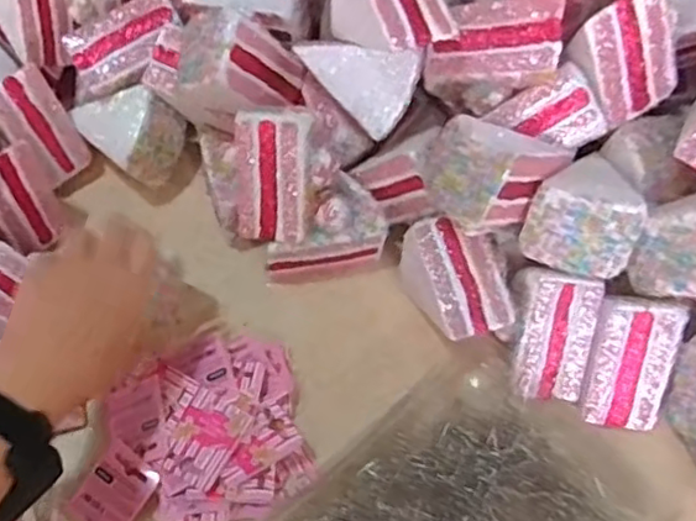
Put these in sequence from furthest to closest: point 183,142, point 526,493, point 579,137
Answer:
point 183,142, point 579,137, point 526,493

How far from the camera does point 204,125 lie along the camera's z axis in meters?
0.598

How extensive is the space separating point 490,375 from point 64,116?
0.394 meters

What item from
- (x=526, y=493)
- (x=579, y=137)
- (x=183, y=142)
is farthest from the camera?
(x=183, y=142)

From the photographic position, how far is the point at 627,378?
51.9 centimetres

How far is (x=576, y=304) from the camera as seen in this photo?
0.522 m

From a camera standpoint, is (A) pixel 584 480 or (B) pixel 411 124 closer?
(A) pixel 584 480

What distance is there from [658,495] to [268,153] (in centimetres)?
35.9

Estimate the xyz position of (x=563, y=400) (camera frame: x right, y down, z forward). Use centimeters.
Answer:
(15.6, 10.6, 53.4)

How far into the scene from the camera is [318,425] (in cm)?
50.9

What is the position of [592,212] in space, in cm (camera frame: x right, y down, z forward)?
(15.3, -2.5, 49.0)

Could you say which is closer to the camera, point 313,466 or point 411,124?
point 313,466

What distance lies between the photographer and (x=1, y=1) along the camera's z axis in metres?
0.589

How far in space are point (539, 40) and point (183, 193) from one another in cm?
29.4

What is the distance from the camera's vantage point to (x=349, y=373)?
0.538 metres

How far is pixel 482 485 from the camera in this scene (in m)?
0.487

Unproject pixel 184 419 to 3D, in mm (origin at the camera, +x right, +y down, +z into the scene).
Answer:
(-114, 111, 475)

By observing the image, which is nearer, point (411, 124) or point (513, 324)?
point (513, 324)

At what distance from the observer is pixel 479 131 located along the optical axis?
0.479 m

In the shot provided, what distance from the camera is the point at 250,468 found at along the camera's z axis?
1.513 ft

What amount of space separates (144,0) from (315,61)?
0.523 feet

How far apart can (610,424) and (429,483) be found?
0.461 ft

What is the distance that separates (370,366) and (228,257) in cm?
15.0
